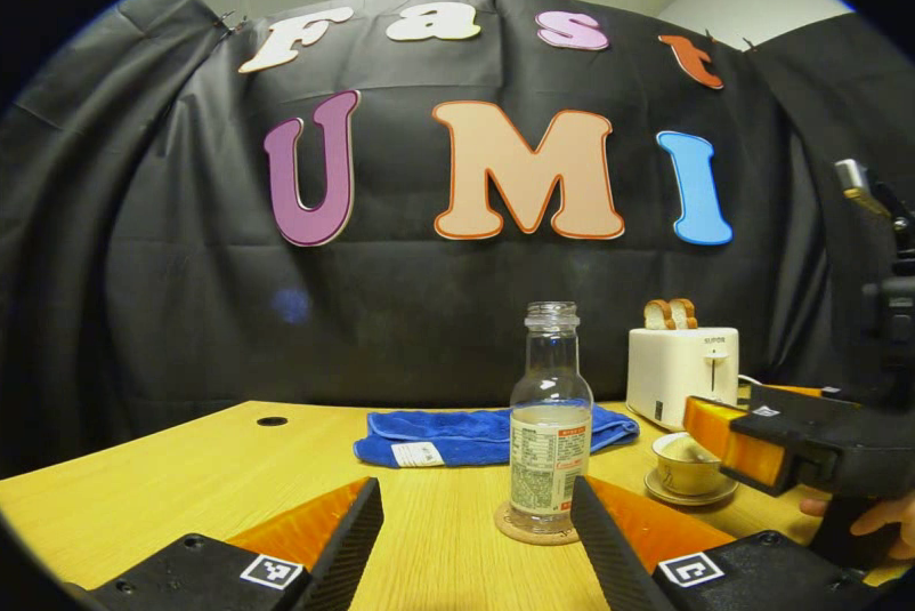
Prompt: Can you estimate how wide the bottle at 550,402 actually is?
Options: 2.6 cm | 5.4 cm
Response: 5.4 cm

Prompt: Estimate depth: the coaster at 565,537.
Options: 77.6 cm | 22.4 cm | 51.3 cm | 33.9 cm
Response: 22.4 cm

